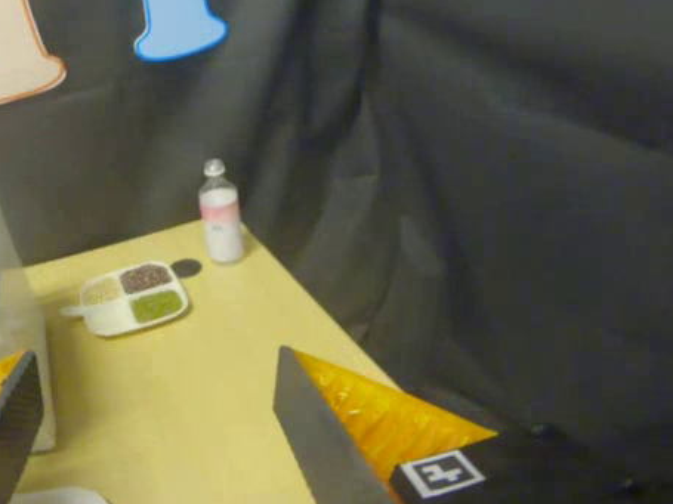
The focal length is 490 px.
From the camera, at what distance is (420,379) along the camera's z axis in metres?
1.155

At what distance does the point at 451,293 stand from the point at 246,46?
2.219 feet

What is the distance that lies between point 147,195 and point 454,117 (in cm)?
56.2

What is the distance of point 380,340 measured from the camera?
4.030 ft

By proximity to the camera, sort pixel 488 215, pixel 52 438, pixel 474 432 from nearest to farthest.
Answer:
pixel 474 432 → pixel 52 438 → pixel 488 215

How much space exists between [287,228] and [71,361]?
0.546 m

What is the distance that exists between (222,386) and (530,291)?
1.847 ft

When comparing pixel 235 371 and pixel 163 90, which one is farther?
pixel 163 90

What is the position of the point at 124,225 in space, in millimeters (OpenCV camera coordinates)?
(-368, -48, 767)

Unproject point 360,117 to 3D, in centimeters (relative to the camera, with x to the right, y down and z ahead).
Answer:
(5.8, -30.1, 93.0)

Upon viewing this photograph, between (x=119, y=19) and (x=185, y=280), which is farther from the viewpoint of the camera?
(x=185, y=280)

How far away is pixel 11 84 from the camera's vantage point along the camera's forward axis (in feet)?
1.689

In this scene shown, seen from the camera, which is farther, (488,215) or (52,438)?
(488,215)

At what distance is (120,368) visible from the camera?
55.3 cm

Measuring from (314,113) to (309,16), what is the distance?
0.673 feet

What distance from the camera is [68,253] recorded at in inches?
28.93

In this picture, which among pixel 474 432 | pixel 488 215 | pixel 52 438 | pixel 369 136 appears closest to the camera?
pixel 474 432

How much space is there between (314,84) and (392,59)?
0.537ft

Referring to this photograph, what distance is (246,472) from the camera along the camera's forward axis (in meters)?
0.451

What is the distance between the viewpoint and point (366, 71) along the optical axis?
2.873 ft

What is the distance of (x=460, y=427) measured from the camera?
4.56 inches

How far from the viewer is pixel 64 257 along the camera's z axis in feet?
2.411

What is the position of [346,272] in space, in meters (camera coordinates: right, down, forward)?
(0.026, 0.054, 1.104)
